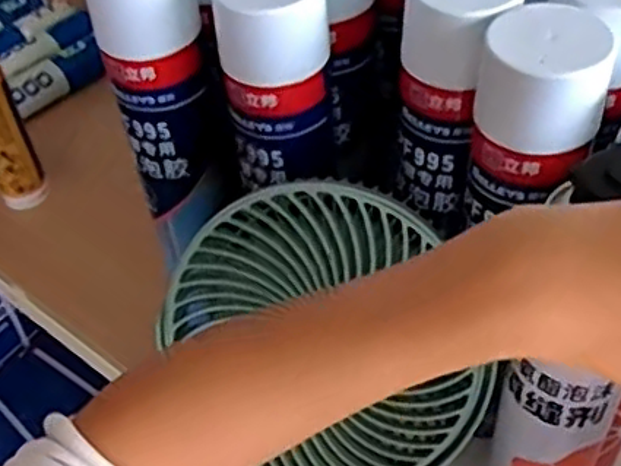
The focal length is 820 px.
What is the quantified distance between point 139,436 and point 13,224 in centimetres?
71.6

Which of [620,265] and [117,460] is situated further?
[117,460]

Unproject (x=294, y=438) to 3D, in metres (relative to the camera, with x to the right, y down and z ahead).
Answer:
(-0.007, 0.087, 0.339)

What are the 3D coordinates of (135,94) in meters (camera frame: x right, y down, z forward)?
(-0.110, -0.086, 0.528)

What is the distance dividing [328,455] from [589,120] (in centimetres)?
25.9

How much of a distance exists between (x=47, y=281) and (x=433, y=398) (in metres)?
0.72

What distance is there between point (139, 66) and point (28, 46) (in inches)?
21.15

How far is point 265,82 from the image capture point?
19.18 inches

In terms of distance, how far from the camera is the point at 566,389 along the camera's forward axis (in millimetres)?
426

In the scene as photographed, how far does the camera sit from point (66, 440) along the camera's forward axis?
1.130ft

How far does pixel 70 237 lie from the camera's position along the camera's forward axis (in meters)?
1.06

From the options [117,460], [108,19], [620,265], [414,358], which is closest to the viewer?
[620,265]

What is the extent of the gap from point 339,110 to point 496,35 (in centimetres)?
16.2

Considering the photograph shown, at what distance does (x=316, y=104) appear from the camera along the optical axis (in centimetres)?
50.0

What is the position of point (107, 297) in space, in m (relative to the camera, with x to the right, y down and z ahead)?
(-0.284, 0.091, 1.143)

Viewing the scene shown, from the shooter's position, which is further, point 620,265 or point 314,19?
point 314,19

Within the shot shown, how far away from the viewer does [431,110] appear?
0.48 metres

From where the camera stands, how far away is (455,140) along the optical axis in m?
0.49

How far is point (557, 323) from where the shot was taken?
239mm

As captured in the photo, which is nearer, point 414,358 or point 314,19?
point 414,358

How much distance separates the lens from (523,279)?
24.8 cm

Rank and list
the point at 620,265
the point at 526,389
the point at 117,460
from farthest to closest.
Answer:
the point at 526,389 > the point at 117,460 > the point at 620,265

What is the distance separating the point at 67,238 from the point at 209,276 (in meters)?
0.57
